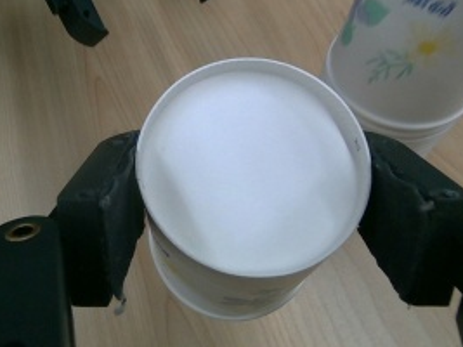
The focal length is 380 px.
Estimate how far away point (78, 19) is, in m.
0.17
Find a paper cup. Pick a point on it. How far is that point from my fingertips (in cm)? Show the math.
Where the fingertips would meet: at (245, 160), depth ≈ 11.2 cm
Paper cup: at (254, 158), depth ≈ 8.2 cm
Ahead = object depth - fingertip depth = 8.2 - 11.2 = -3.0 cm
Right of the fingertips ≈ -0.1 cm
Down from the fingertips ≈ -0.2 cm
Total distance = √(ahead² + right² + down²) = √((-3.0)² + (-0.1)² + (-0.2)²) = 3.0 cm
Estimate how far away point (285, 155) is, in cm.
8.3
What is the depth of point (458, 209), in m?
0.06
